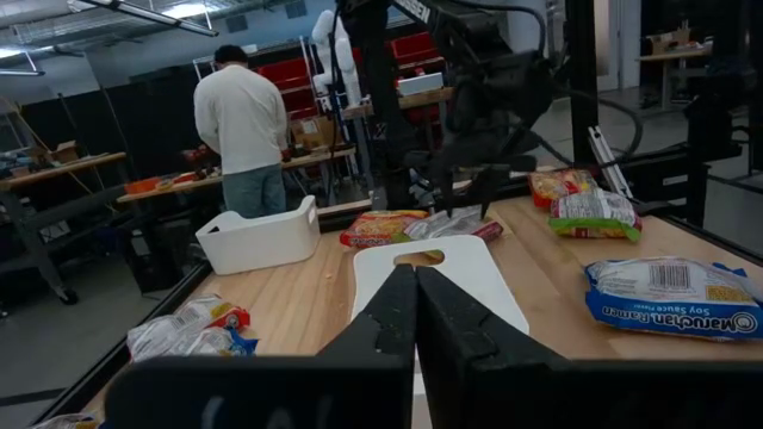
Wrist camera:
What horizontal-and-vertical displacement aligns the gripper with the blue-white packet? Answer in a sentence. -> I'd say 0.240 meters to the right and 0.123 meters down.
